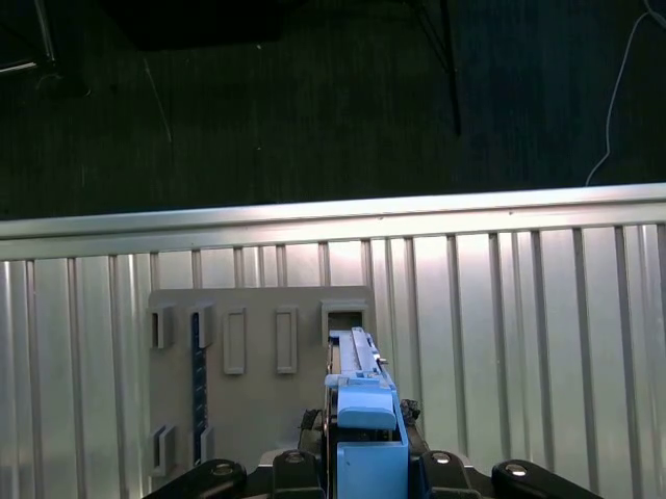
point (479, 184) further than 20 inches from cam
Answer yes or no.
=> Yes.
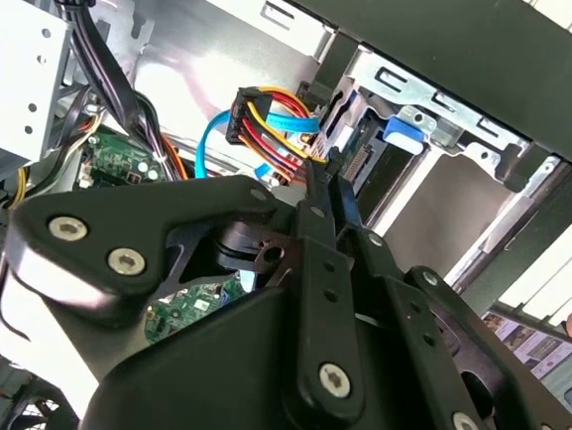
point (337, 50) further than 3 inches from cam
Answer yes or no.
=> Yes.
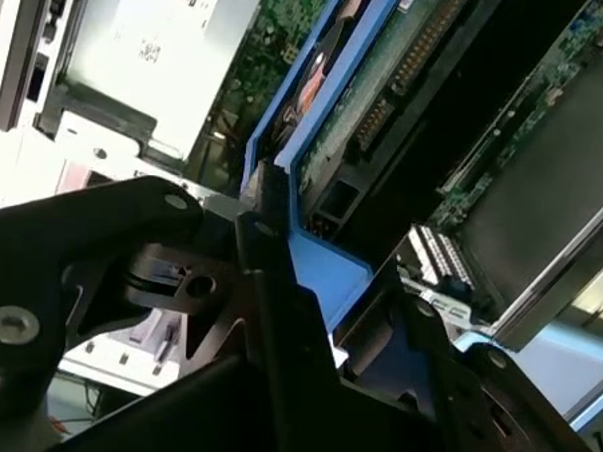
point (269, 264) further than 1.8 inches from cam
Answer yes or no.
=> Yes.
